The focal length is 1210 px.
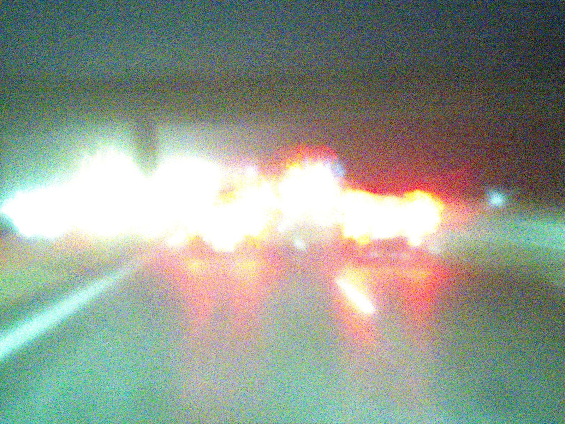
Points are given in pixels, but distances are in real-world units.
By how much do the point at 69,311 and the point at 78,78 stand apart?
1541 inches

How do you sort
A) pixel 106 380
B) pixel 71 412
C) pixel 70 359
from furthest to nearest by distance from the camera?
pixel 70 359, pixel 106 380, pixel 71 412

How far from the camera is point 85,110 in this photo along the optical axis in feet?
182

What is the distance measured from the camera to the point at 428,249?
25.1 m

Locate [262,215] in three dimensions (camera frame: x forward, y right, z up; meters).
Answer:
(27.74, -0.47, -0.08)

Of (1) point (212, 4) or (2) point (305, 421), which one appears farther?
(1) point (212, 4)

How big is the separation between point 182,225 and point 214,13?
8.00 meters

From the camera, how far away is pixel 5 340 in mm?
12155

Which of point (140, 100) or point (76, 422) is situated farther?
point (140, 100)

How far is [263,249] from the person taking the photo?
90.9 ft

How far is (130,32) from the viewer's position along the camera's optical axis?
20.7 meters

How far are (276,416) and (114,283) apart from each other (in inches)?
471

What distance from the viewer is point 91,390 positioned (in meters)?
9.28

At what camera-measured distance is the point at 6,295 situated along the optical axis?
1566cm

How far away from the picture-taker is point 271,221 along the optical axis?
27802 millimetres

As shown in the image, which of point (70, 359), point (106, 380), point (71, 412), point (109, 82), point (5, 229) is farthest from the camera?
point (109, 82)

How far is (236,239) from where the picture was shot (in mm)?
27593

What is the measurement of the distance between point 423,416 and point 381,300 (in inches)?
336

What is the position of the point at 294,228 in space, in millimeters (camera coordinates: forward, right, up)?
(27815, 270, -367)

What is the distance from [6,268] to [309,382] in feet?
26.1

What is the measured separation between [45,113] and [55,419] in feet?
160

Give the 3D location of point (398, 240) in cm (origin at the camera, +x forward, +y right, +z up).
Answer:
(2504, 239, -59)

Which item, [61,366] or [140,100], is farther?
[140,100]
